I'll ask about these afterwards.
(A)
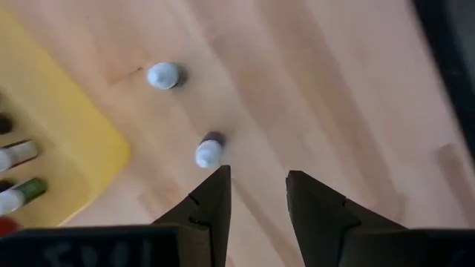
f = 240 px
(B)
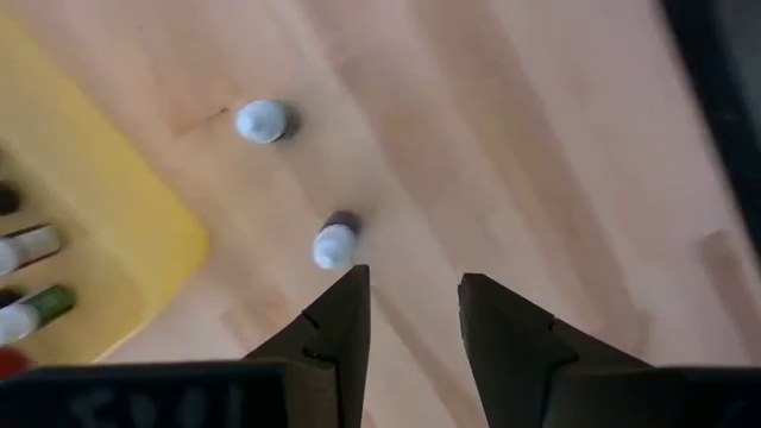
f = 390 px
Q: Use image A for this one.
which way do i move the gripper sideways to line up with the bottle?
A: left
